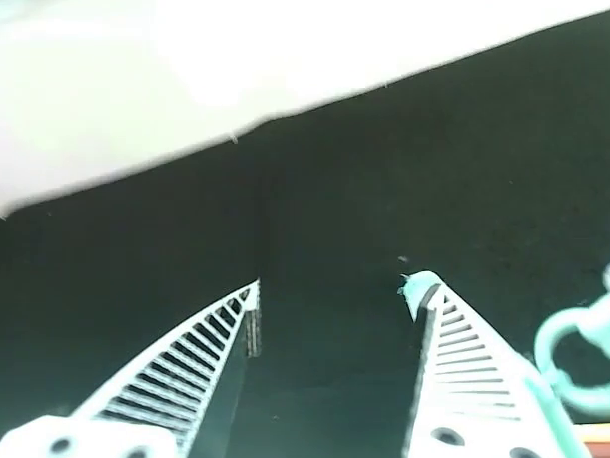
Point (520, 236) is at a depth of 37.6 centimeters.
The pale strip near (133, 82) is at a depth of 48.0 centimeters.
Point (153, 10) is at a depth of 41.1 centimeters.
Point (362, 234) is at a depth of 42.1 centimeters.
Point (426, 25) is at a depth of 46.7 centimeters.
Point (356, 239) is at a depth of 42.1 centimeters.
